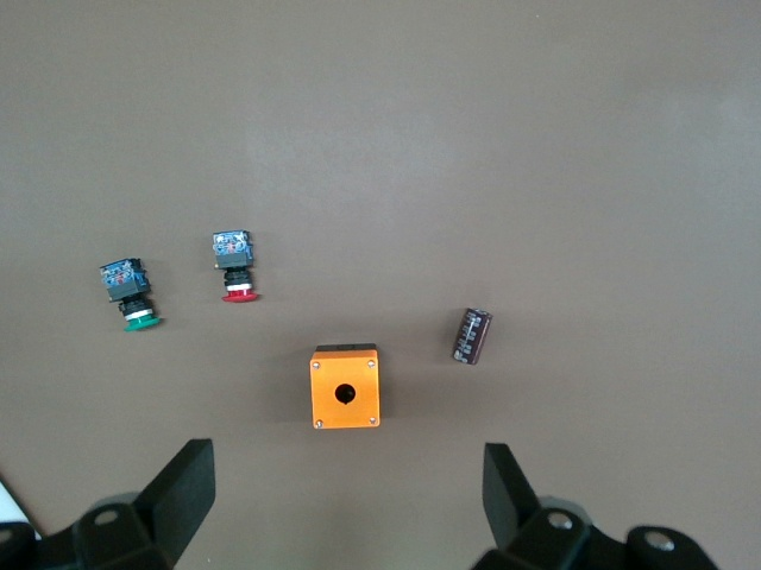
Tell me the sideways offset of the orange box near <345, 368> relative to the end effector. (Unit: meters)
left 0.027 m
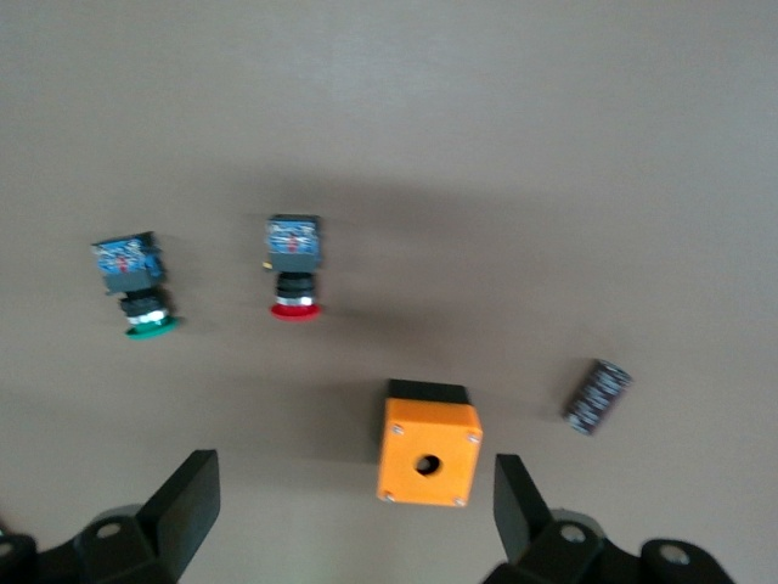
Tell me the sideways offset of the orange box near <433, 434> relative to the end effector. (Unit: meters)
right 0.044 m
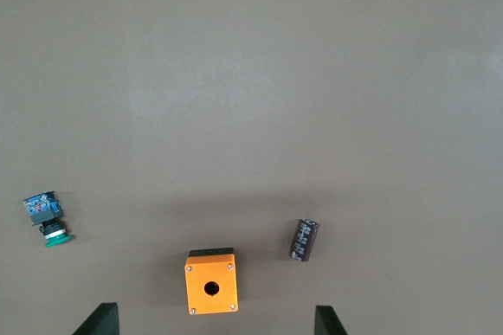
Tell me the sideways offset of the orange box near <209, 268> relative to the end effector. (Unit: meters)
left 0.032 m
